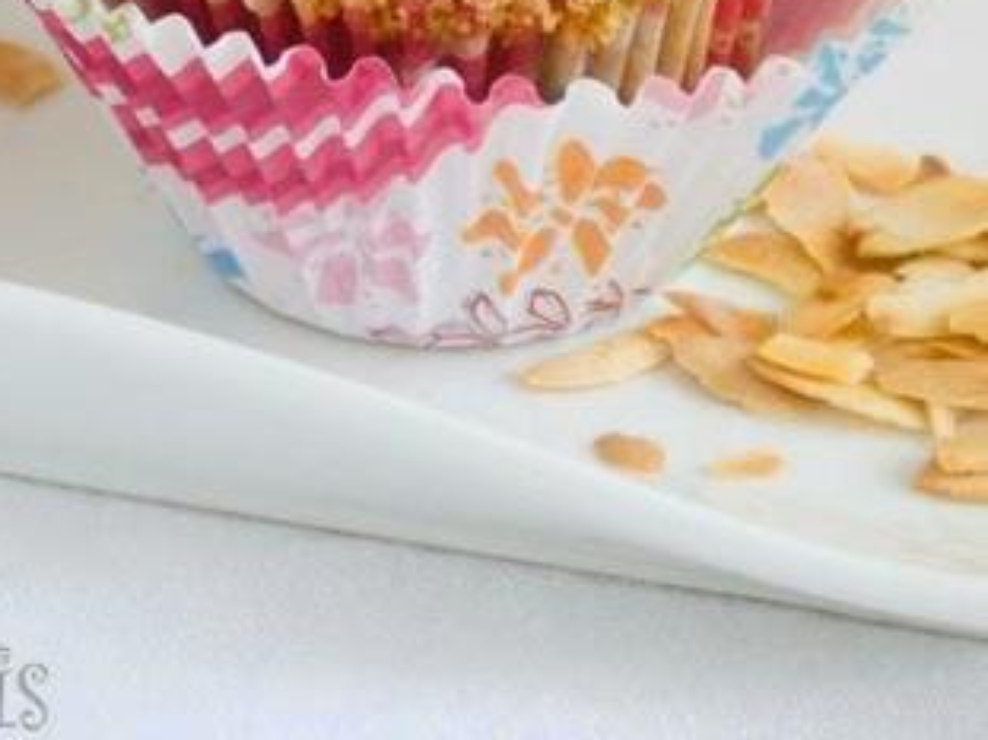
The scattered almond slice seen at column 598, row 363 is at a depth of 49.7 centimetres.
